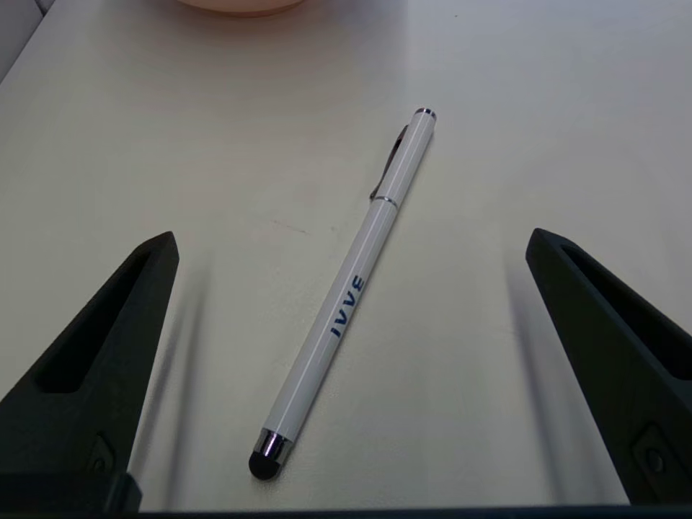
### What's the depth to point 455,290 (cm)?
15.0 cm

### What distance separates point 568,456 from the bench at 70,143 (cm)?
20.4 cm

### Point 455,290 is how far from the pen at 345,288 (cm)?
3.7 cm

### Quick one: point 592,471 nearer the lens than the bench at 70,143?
Yes

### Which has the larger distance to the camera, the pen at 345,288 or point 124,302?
The pen at 345,288

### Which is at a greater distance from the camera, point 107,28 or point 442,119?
Point 107,28

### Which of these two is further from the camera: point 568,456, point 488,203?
Point 488,203

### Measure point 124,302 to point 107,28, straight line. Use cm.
18.9 cm

